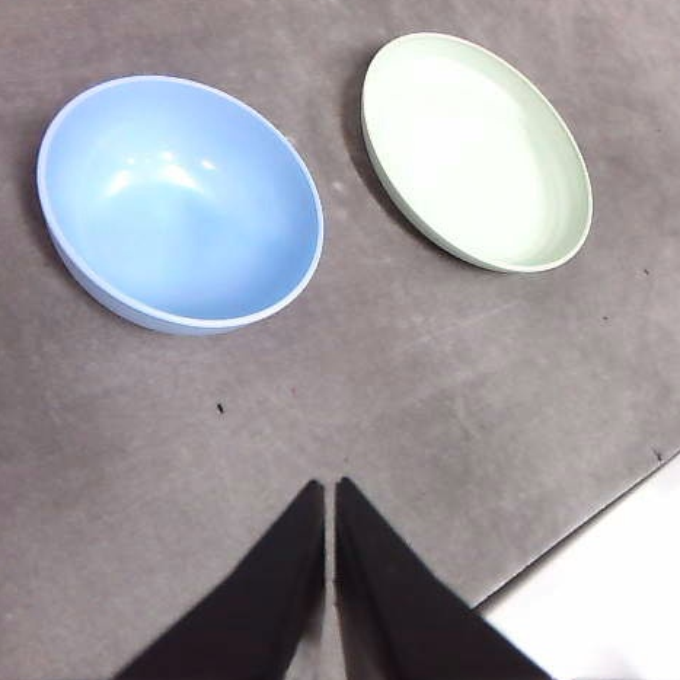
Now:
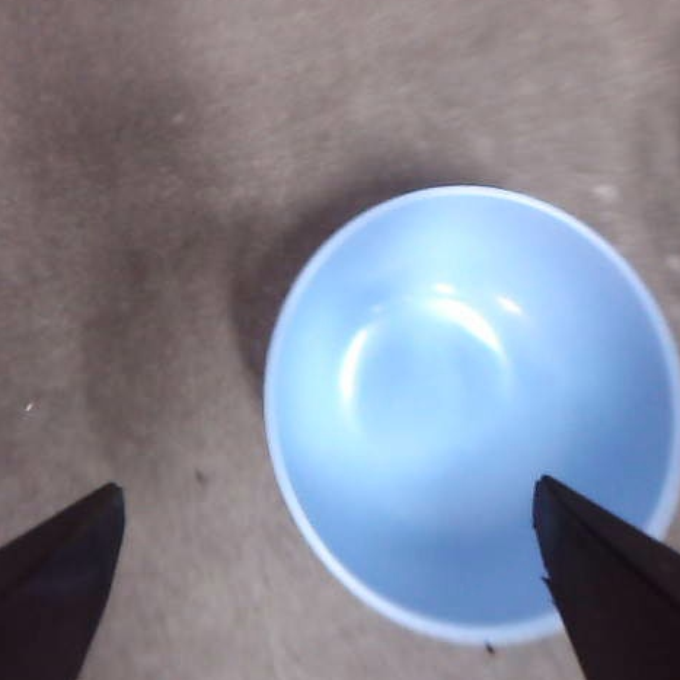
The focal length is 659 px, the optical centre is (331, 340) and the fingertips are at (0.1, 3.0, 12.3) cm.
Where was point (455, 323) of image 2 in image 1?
[175, 182]
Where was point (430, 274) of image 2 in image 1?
[153, 141]
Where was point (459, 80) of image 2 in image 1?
[185, 61]
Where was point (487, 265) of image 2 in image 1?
[194, 138]
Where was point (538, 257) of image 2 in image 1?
[230, 135]
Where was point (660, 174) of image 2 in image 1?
[324, 134]
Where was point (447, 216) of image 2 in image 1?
[165, 97]
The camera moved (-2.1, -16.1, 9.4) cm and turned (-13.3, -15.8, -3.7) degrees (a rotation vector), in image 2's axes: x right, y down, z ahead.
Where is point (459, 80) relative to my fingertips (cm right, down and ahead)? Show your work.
Match in image 1: (185, 61)
Lens distortion: small
Without the rotation = (185, 61) rotated by (13.3, 15.8, 3.7) degrees = (388, -139)
Shift in y = -139 - 80 = -219 px
Pixels from centre = -139 - 340 = -479 px
Depth = (focal length * move down - pixels from centre * move ahead) / shift = (659 * (-16.1) - (-479) * 9.4) / (-219) = (-10609.9 - (-4502.6)) / (-219) = -6107.3 / (-219) = 27.9 cm
Right of the camera = (x - centre x) * depth / focal length = (459 - 331) * 27.9 / 659 = 5.4 cm
Down from the camera = (y - centre y) * depth / focal length = (80 - 340) * 27.9 / 659 = -11.0 cm
Offset = (right, down, depth) - fingertips = (5.4, -11.0, 27.9) - (0.1, 3.0, 12.3) = (5.3, -14.0, 15.6) cm
Is that point where the fingertips would close? no
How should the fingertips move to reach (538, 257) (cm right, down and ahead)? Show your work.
Match in image 1: (230, 135)
Lens distortion: small
Without the rotation = (230, 135) rotated by (13.3, 15.8, 3.7) degrees = (433, -50)
Shift in y = -50 - 257 = -307 px
Pixels from centre = -50 - 340 = -390 px
Depth = (focal length * move down - pixels from centre * move ahead) / shift = (659 * (-16.1) - (-390) * 9.4) / (-307) = (-10609.9 - (-3666)) / (-307) = -6943.9 / (-307) = 22.6 cm
Right of the camera = (x - centre x) * depth / focal length = (538 - 331) * 22.6 / 659 = 7.1 cm
Down from the camera = (y - centre y) * depth / focal length = (257 - 340) * 22.6 / 659 = -2.8 cm
Offset = (right, down, depth) - fingertips = (7.1, -2.8, 22.6) - (0.1, 3.0, 12.3) = (7.0, -5.8, 10.3) cm
Is that point where the fingertips would close? no
